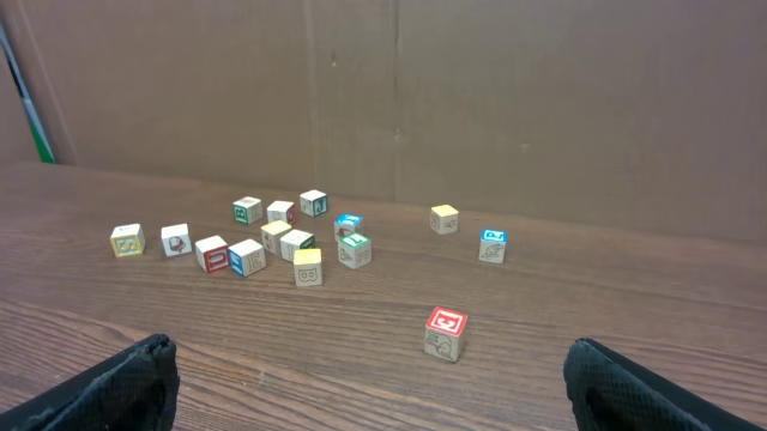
> Would you mind estimating how wide the pale wooden cube seen at x=446, y=323 is, in centimetres? Roughly is fine.
About 3 cm.
